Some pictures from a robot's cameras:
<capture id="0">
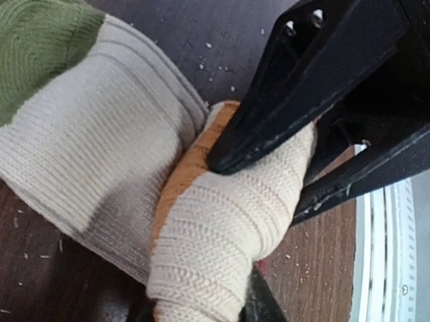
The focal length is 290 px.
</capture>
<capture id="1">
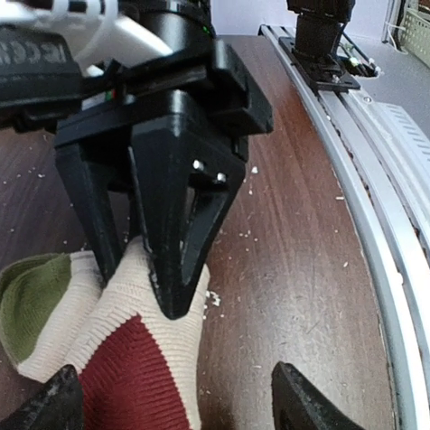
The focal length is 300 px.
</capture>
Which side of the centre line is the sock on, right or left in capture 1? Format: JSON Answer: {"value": "left"}
